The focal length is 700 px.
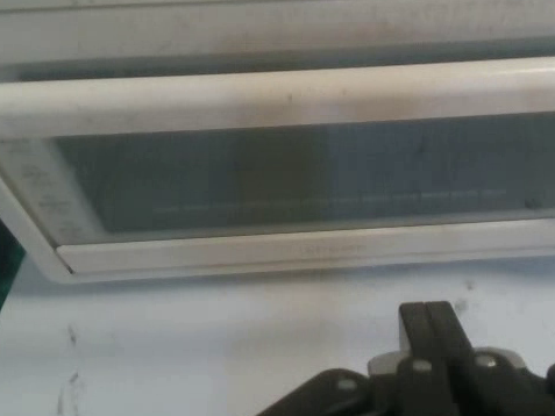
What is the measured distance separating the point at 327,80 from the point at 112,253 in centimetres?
26.2

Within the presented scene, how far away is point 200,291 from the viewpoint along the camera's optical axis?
558mm

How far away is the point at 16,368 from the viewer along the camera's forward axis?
20.92 inches

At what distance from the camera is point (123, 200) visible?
461mm

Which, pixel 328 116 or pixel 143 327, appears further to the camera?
pixel 143 327

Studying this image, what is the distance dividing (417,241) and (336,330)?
0.315 feet

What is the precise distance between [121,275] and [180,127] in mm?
258

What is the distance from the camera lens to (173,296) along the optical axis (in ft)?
1.823

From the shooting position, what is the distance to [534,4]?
31.1cm

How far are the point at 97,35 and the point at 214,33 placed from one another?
0.051 metres

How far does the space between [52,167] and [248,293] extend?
8.07 inches

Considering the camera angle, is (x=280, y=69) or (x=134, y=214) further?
(x=134, y=214)

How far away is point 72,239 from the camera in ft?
1.569

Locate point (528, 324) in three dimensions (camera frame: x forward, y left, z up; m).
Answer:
(0.534, -0.192, -0.090)

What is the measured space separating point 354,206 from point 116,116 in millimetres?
242

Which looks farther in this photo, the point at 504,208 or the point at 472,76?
the point at 504,208

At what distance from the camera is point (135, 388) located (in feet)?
1.706

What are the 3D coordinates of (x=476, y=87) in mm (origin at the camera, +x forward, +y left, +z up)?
(284, -80, 49)

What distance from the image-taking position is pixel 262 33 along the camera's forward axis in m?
0.318

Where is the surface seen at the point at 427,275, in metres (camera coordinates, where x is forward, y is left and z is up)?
(0.557, -0.120, -0.054)

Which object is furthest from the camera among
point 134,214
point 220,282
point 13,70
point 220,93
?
point 220,282

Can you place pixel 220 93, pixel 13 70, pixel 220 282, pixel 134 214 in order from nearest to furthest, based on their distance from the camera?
pixel 220 93 → pixel 13 70 → pixel 134 214 → pixel 220 282

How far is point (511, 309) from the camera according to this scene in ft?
1.774
